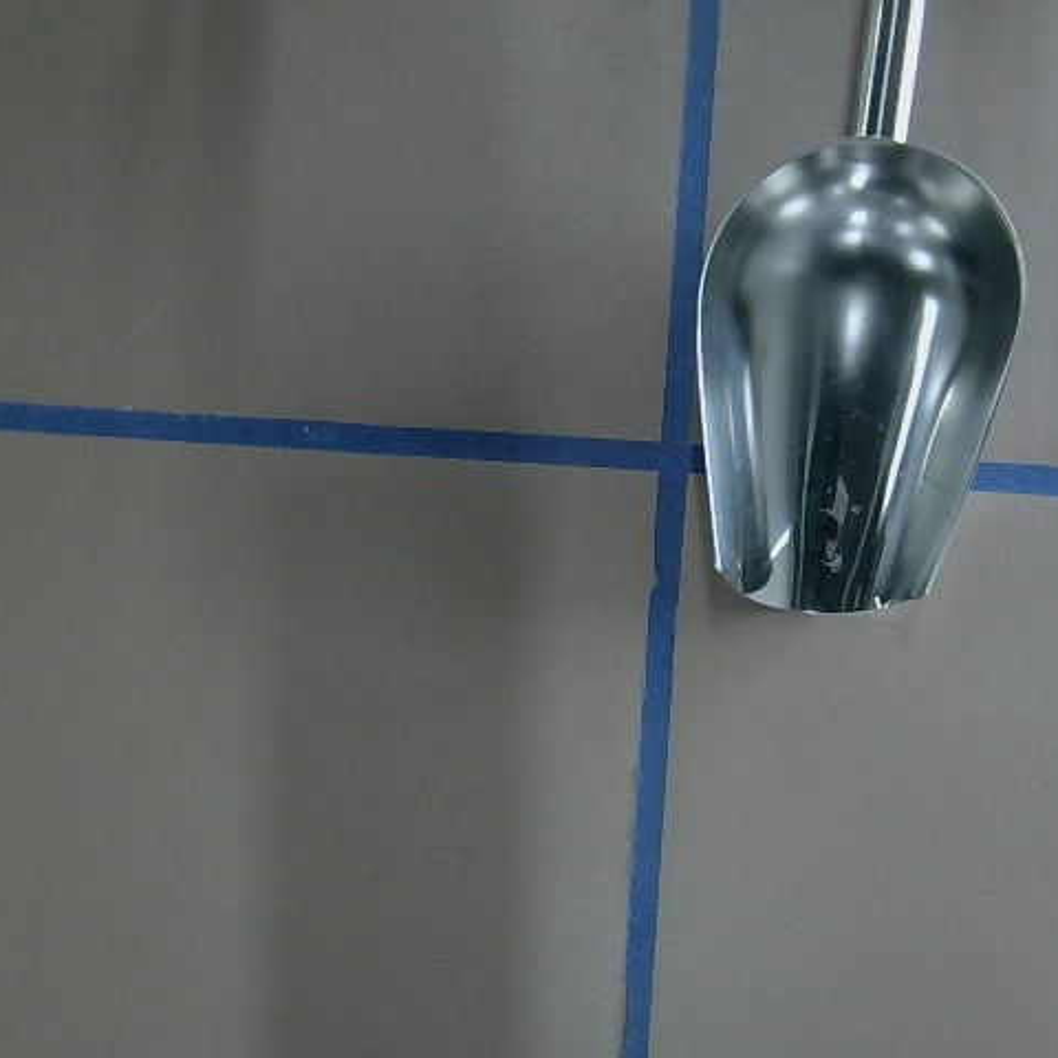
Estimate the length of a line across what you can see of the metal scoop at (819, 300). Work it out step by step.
Actual span ≈ 9.6 cm
Endpoints: (702, 285), (1017, 327)
Span in the image = √((1017 − 702)² + (327 − 285)²) = 318 px
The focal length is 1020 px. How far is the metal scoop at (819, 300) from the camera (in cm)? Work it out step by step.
Depth = focal length × actual span ÷ span in the image = 1020 × 9.6 ÷ 318 = 30.8 cm
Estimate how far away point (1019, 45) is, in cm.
34.5
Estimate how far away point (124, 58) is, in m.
0.352
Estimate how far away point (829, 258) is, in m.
0.310
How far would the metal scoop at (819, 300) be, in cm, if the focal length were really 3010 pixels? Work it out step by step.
Depth = focal length × actual span ÷ span in the image = 3010 × 9.6 ÷ 318 = 90.9 cm
